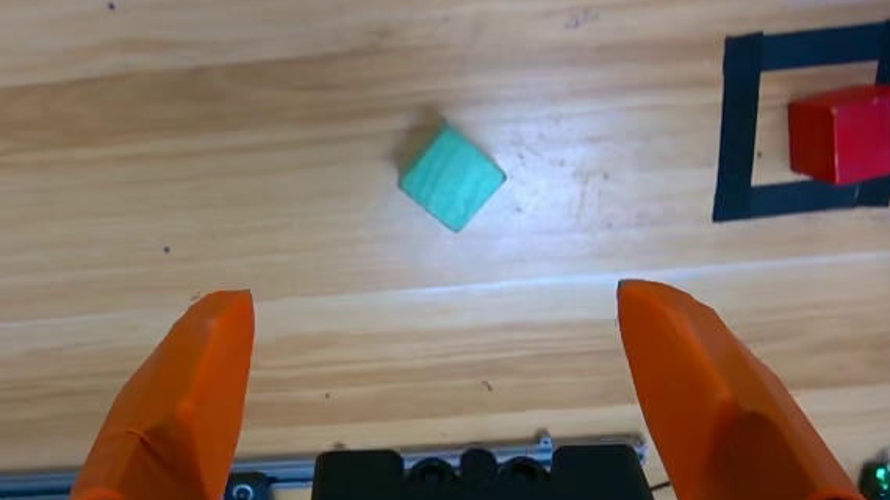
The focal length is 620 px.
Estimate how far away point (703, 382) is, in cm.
10.1
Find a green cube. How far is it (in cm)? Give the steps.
Position in the image: (449, 177)
Edge pixels: (425, 209), (477, 148)
Size in the image = √((477 - 425)² + (209 - 148)²) = 80 px
Physical size ≈ 4.0 cm
Distance from the camera = focal length × physical size / size in the image = 620 × 4.0 / 80 = 31.0 cm
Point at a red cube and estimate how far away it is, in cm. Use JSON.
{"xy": [846, 133], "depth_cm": 30.2}
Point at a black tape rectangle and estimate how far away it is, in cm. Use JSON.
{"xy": [737, 127], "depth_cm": 34.1}
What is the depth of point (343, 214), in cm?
36.2
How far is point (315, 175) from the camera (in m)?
0.35
